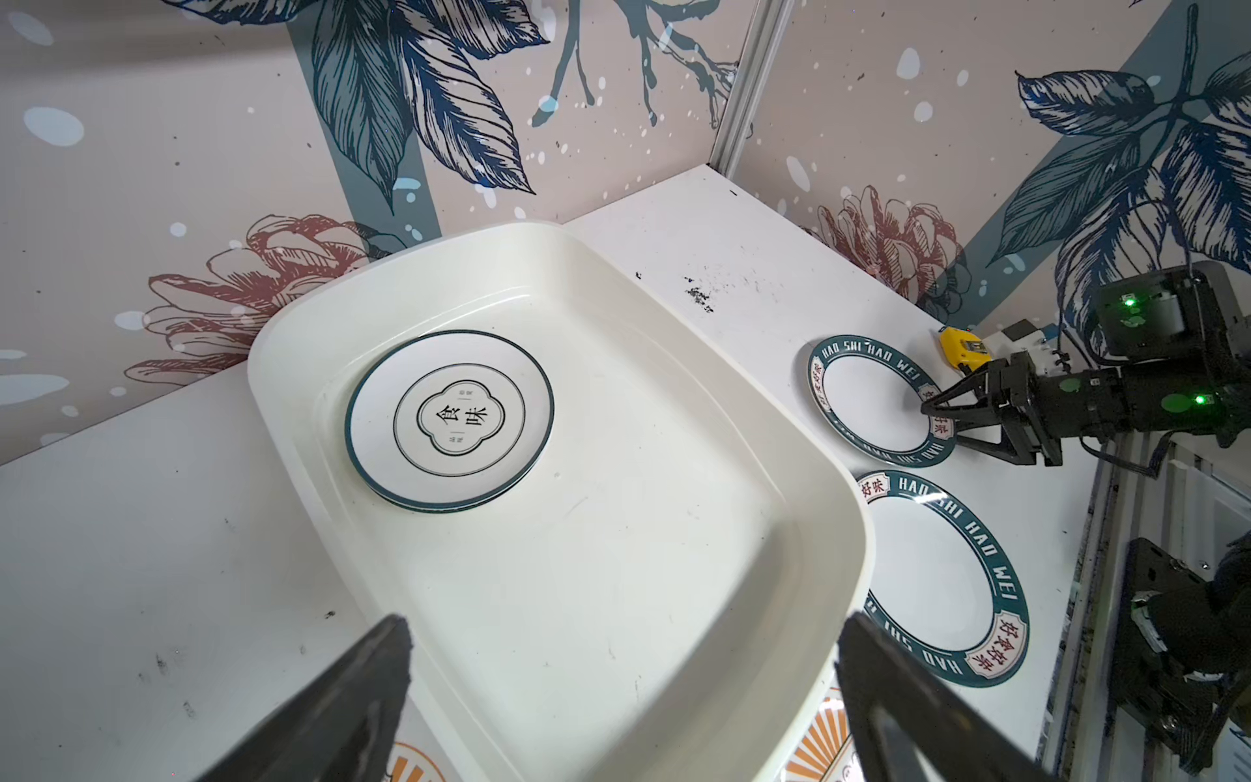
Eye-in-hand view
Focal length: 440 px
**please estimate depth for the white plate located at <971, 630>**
395 millimetres

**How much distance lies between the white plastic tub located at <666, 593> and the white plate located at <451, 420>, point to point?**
238 millimetres

